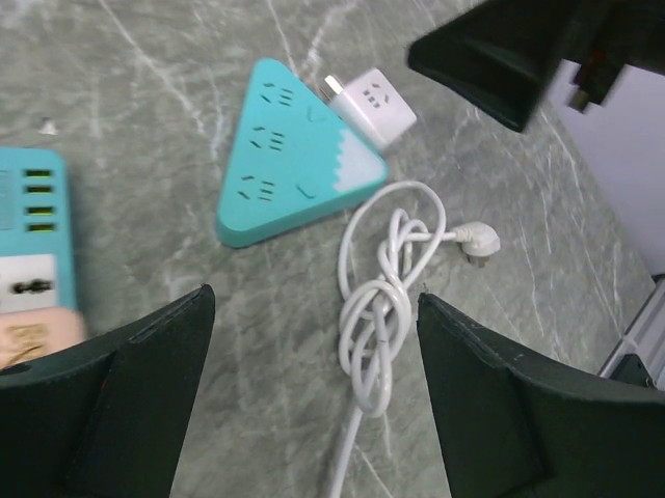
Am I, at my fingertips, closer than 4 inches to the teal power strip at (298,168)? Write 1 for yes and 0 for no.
0
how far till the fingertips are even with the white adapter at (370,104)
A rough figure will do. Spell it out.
eight inches
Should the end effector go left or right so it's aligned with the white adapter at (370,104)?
right
